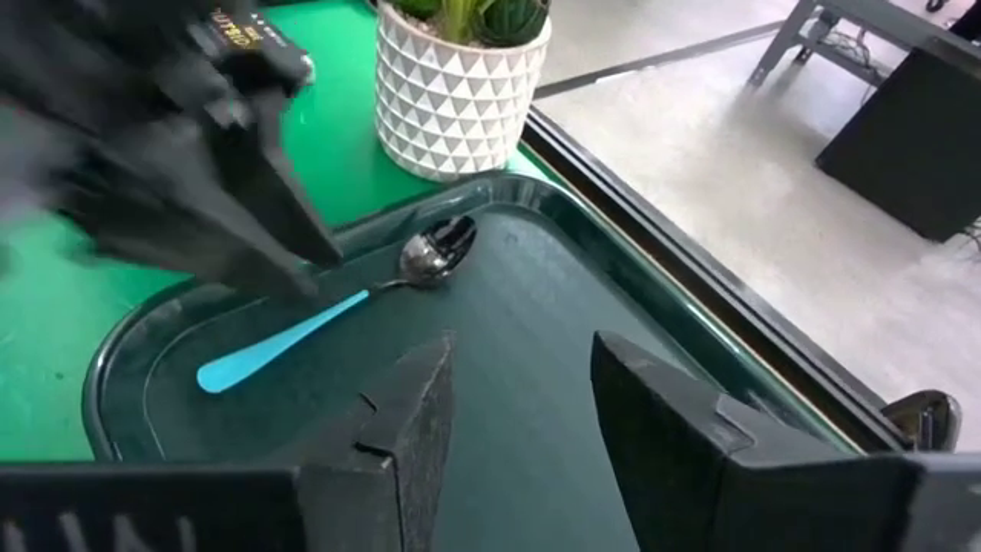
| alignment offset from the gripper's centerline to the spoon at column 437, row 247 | Left 1.8 inches and down 2.0 inches |
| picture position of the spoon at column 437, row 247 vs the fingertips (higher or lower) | Higher |
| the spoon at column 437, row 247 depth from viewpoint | 13.9 inches |
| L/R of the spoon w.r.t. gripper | Left |
